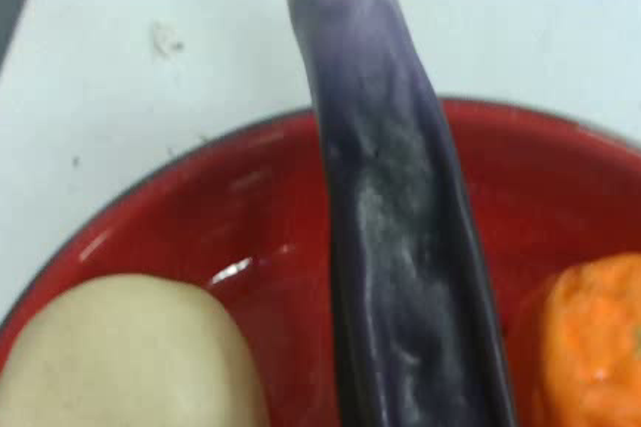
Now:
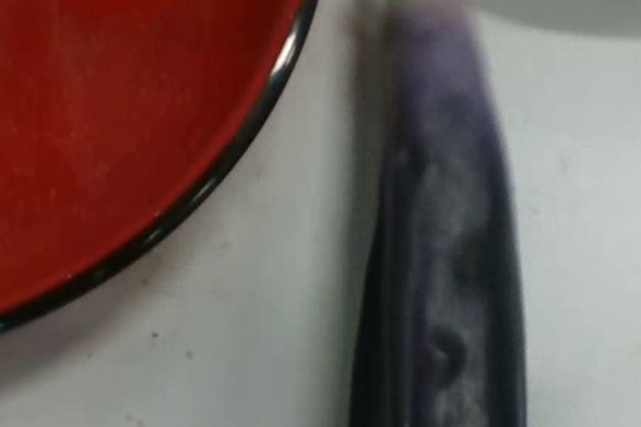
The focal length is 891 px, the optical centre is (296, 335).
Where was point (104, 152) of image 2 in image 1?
out of view
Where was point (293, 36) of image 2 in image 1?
out of view
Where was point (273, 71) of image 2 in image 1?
out of view
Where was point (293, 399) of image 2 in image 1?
out of view
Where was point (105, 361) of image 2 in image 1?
out of view
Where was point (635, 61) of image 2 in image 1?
out of view
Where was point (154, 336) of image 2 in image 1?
out of view
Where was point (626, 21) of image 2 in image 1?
out of view
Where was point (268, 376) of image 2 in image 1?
out of view
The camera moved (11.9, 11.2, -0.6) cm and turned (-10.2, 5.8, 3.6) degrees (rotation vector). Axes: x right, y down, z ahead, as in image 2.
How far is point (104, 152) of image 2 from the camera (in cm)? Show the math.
In image 1: out of view, so can't triangulate
Estimated depth ≈ 25.3 cm
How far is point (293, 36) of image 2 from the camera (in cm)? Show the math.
In image 1: out of view, so can't triangulate
Estimated depth ≈ 22.6 cm
